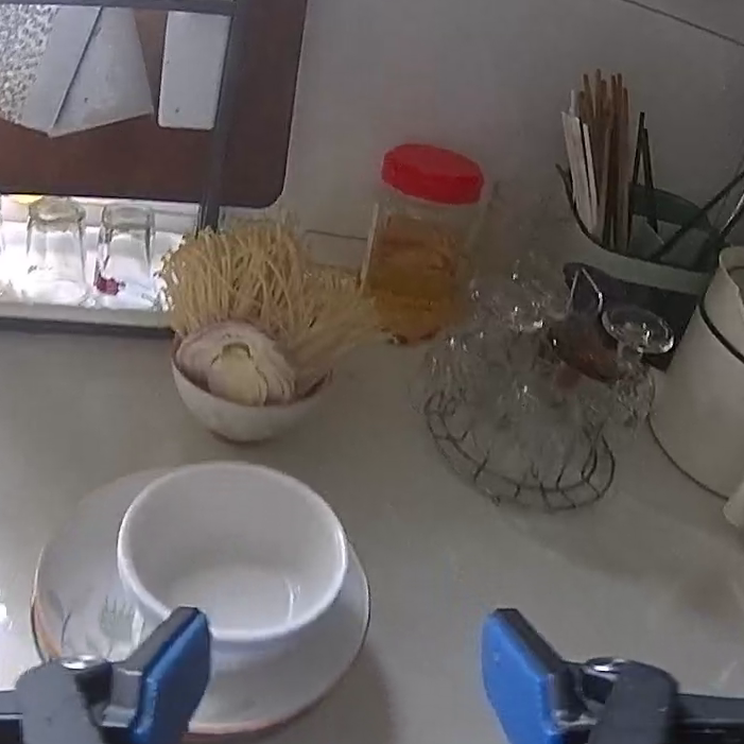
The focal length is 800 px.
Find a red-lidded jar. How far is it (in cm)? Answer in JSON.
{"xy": [430, 189], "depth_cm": 66.1}
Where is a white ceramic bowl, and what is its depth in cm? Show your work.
Position in the image: (241, 424)
Endpoints: (183, 401), (312, 412)
Apparent size = √((312 − 183)² + (412 − 401)²) = 129 px
Real size ≈ 9.0 cm
Depth = focal length × real size / apparent size = 800 × 9.0 / 129 = 55.8 cm
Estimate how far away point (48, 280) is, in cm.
66.8
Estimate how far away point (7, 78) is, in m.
0.50
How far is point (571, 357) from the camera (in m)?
0.53
